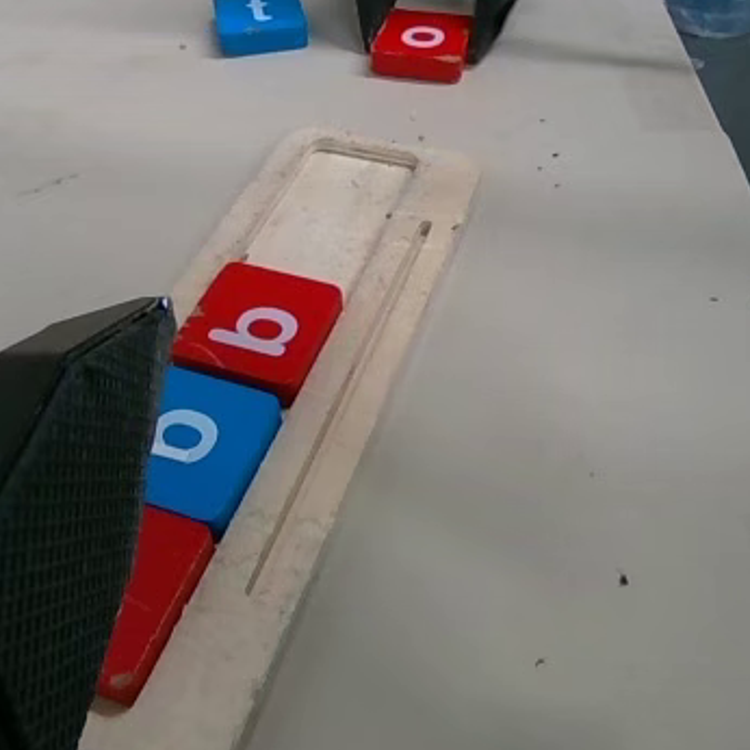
1. How wide does the hand have to open to take the top red block at (x=256, y=330)?
around 2.8 centimetres
2. Give me the range from the camera to the top red block at (x=256, y=330).
around 17.6 centimetres
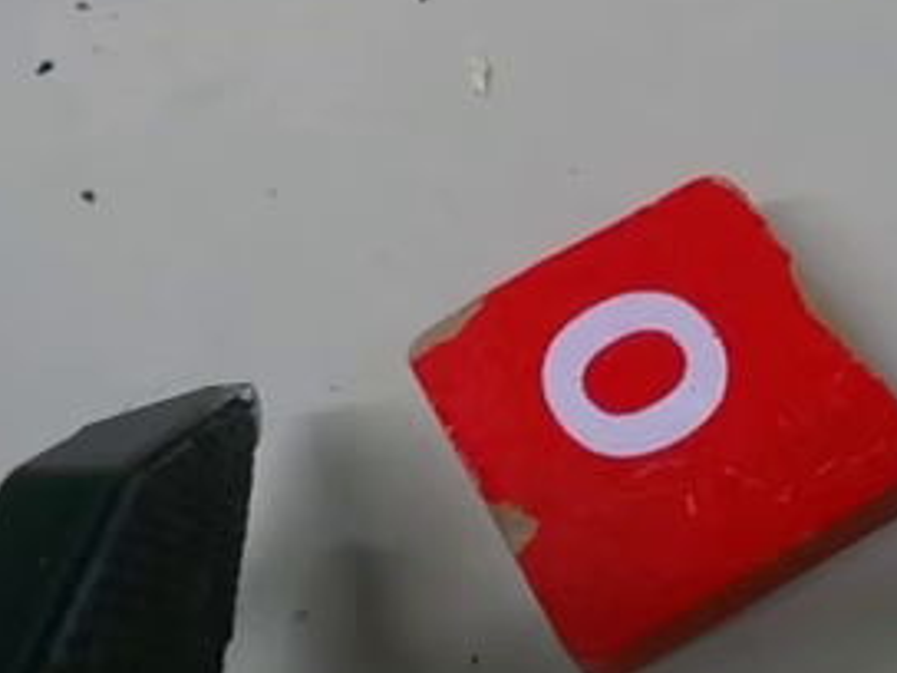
3. Give me the range from the camera to the top red block.
around 10.7 centimetres
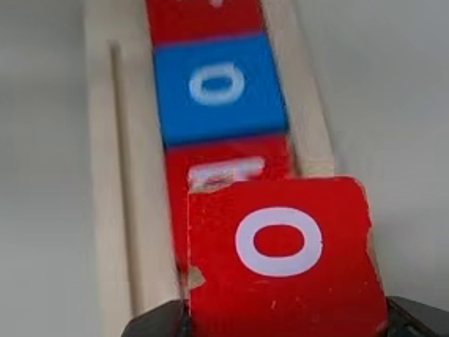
4. Give me the range from the camera to the blue block at (x=218, y=87).
around 15.9 centimetres
